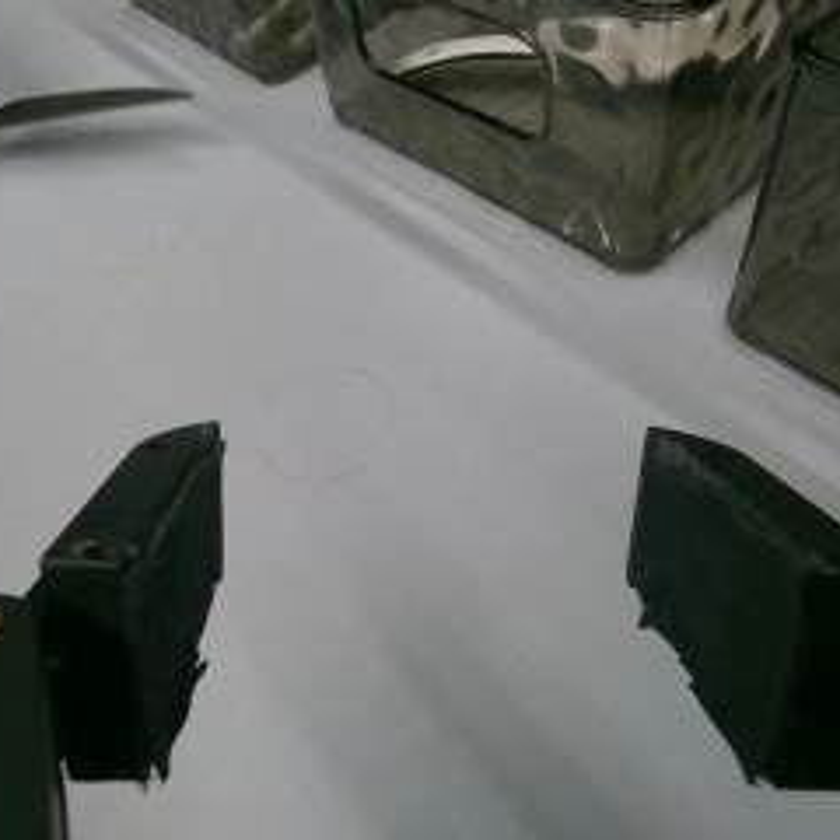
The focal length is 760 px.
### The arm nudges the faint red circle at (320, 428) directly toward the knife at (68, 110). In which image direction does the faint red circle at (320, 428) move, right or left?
left

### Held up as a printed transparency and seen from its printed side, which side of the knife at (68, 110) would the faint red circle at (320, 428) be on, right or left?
right

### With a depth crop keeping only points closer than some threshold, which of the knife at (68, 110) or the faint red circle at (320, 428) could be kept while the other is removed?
the faint red circle

